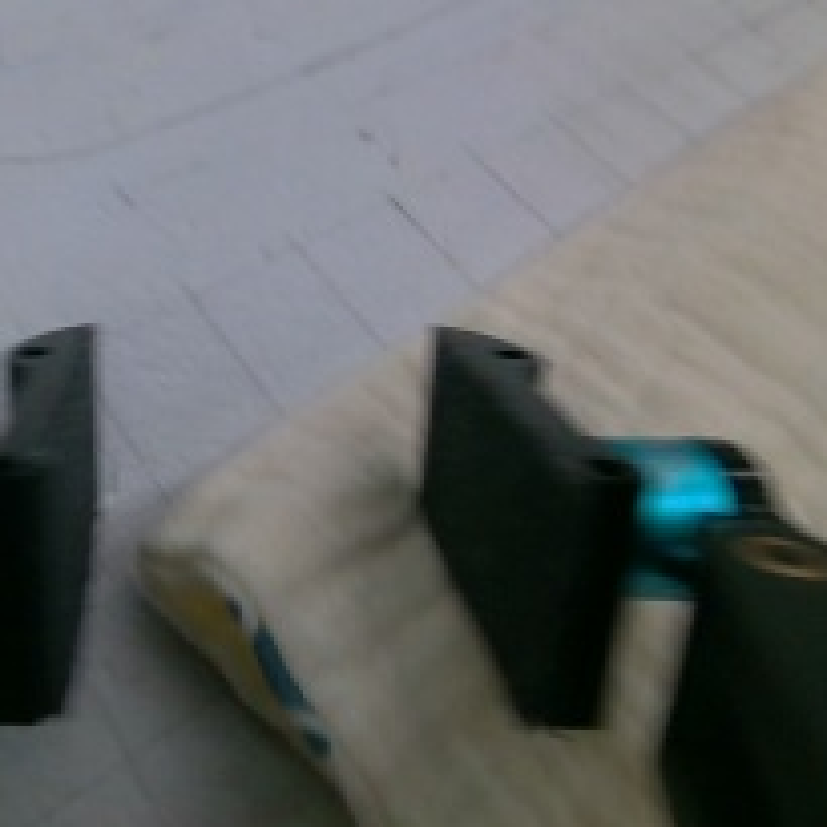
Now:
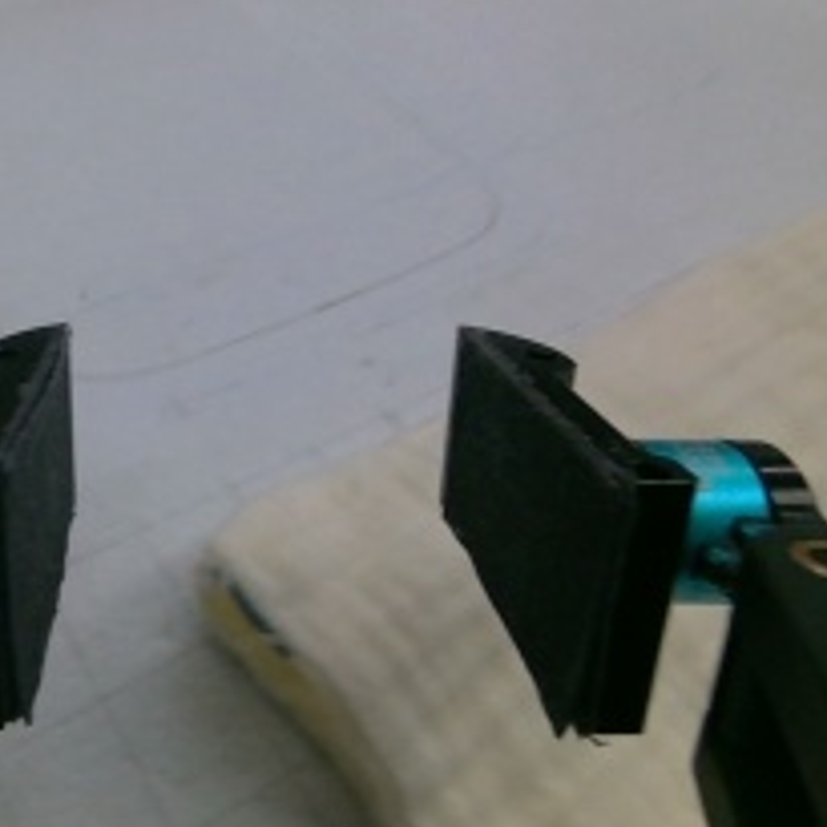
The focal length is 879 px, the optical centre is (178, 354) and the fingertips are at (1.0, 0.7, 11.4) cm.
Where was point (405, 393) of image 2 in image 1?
[414, 172]
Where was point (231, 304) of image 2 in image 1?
[191, 66]
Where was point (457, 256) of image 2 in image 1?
[479, 3]
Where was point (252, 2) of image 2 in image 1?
out of view
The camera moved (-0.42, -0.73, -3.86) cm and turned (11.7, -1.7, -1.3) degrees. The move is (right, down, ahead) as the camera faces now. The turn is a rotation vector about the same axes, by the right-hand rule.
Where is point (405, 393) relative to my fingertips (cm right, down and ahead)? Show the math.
In image 1: (414, 172)
Lens distortion: small
Without the rotation = (414, 172) rotated by (-11.7, 1.7, 1.3) degrees = (439, 359)
Disparity in x = 439 - 405 = 34 px
Pixels from centre = 439 - 178 = 261 px
Depth = (focal length · move right - pixels from centre · move ahead) / disparity = (879 · (-0.42) - 261 · (-3.86)) / 34 = (-369.18 - (-1007.46)) / 34 = 638.28 / 34 = 18.8 cm
Right of the camera = (x - centre x) · depth / focal length = (405 - 178) · 18.8 / 879 = 4.9 cm
Down from the camera = (y - centre y) · depth / focal length = (393 - 354) · 18.8 / 879 = 0.8 cm
Offset = (right, down, depth) - fingertips = (4.9, 0.8, 18.8) - (1.0, 0.7, 11.4) = (3.9, 0.1, 7.4) cm
Between the fingers? no
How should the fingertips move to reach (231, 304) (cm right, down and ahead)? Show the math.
In image 1: (191, 66)
Lens distortion: small
Without the rotation = (191, 66) rotated by (-11.7, 1.7, 1.3) degrees = (220, 255)
Disparity in y = 255 - 304 = -49 px
Pixels from centre = 255 - 354 = -99 px
Depth = (focal length · move down - pixels from centre · move ahead) / disparity = (879 · (-0.73) - (-99) · (-3.86)) / (-49) = (-641.67 - 382.14) / (-49) = -1023.81 / (-49) = 20.9 cm
Right of the camera = (x - centre x) · depth / focal length = (231 - 178) · 20.9 / 879 = 1.3 cm
Down from the camera = (y - centre y) · depth / focal length = (304 - 354) · 20.9 / 879 = -1.2 cm
Offset = (right, down, depth) - fingertips = (1.3, -1.2, 20.9) - (1.0, 0.7, 11.4) = (0.3, -1.9, 9.5) cm
Between the fingers? no
